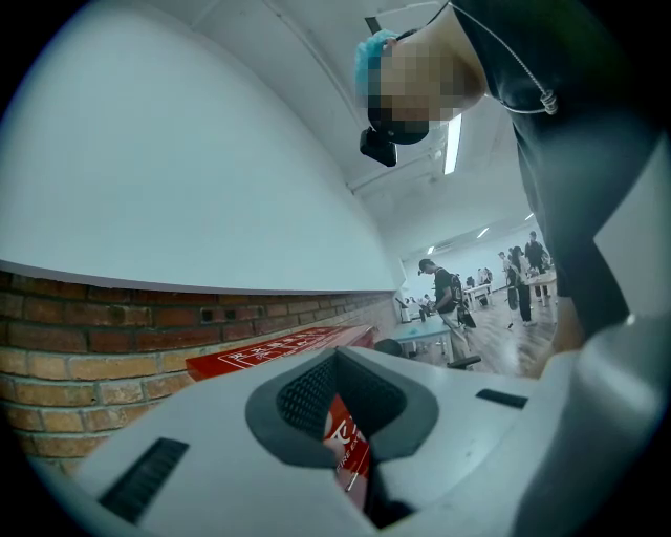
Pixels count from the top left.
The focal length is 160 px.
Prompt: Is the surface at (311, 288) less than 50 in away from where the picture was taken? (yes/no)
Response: yes

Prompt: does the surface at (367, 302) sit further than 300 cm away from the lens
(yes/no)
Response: no

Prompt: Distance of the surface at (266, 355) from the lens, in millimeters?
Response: 220 mm

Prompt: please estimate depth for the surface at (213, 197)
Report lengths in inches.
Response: 13.6 in

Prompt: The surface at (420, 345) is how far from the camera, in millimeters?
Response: 2902 mm

